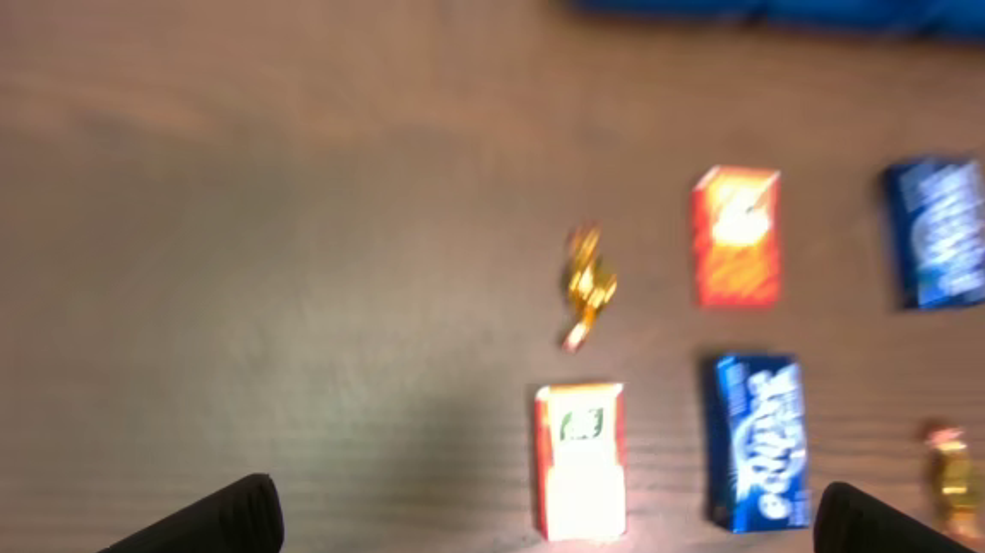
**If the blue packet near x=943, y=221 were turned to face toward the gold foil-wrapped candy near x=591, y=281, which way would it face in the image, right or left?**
Left.

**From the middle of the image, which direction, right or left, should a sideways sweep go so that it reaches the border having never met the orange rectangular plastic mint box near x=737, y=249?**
Left.

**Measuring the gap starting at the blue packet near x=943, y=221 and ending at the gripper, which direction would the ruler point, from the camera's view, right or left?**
Left.

